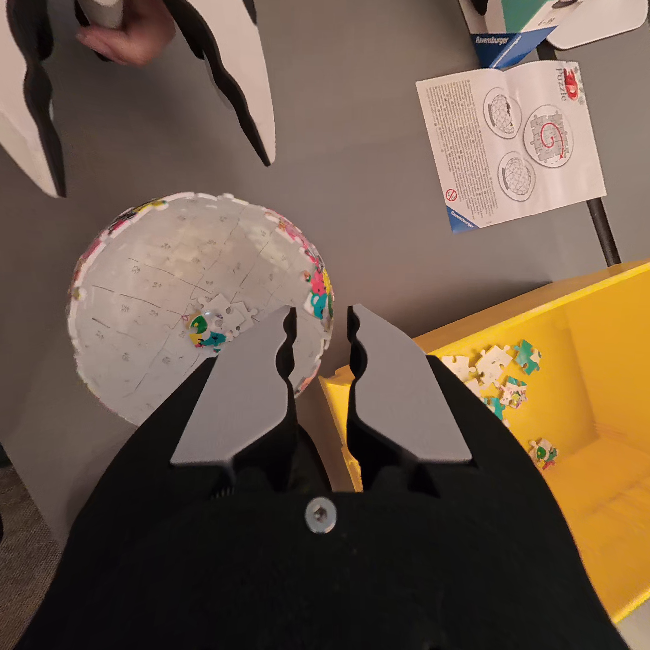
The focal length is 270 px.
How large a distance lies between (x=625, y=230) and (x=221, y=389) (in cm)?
47.0

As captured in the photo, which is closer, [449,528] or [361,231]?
[449,528]

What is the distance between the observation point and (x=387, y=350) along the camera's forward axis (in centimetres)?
9.8

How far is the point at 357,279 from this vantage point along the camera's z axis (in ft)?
0.817

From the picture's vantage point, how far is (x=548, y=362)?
0.957 ft

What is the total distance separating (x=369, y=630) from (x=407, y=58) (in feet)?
1.229

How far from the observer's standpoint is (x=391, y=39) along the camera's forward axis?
25.4cm

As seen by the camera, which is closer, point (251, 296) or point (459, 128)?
point (251, 296)

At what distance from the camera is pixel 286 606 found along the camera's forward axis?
40mm

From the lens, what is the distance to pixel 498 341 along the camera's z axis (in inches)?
10.96

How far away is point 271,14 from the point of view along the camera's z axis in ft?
0.756

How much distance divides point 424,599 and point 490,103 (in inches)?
15.11

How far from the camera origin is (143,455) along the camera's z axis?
0.064 meters

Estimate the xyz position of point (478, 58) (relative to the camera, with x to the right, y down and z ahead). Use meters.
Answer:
(0.154, -0.268, 0.274)

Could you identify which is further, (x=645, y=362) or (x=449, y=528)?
(x=645, y=362)

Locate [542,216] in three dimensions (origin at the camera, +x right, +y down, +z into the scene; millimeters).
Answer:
(234, -117, 293)

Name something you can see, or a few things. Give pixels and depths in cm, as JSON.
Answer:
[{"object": "yellow plastic bin", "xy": [580, 439], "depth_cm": 30.1}]

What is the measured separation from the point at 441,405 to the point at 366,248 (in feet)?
0.646
